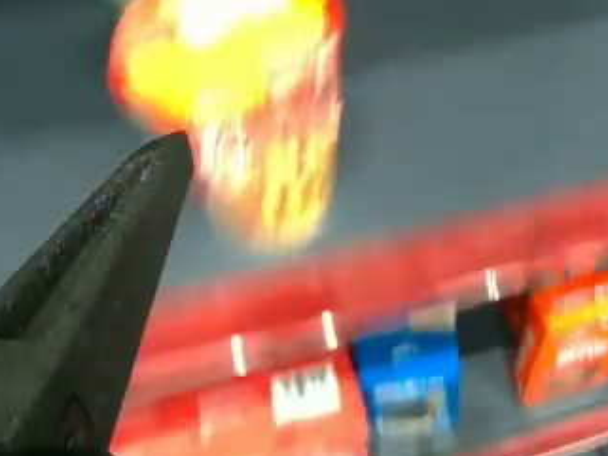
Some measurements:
- depth margin the spot at pixel (446, 46) over the spot at pixel (199, 316): 8.4 centimeters
- sensor-to-red noodle cup located at (241, 93) distance: 23.3 centimeters
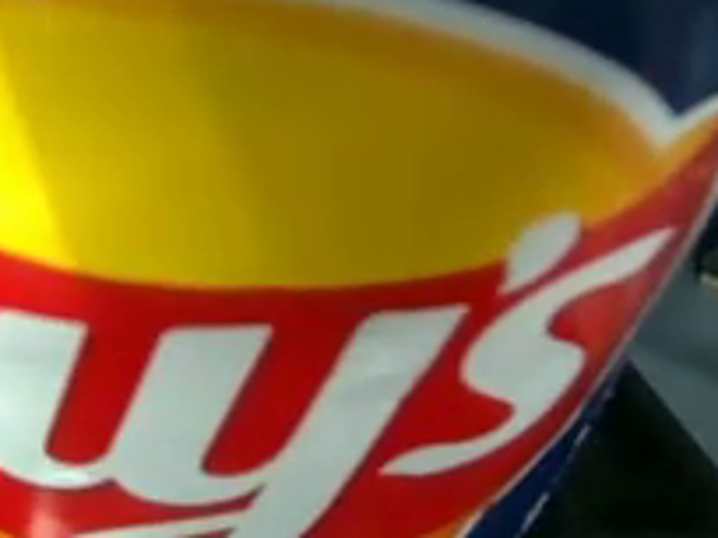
- depth margin the spot at pixel (568, 515) over the spot at pixel (536, 114): 4.0 centimeters
- sensor-to-spot at pixel (462, 420) distance: 6.2 centimeters
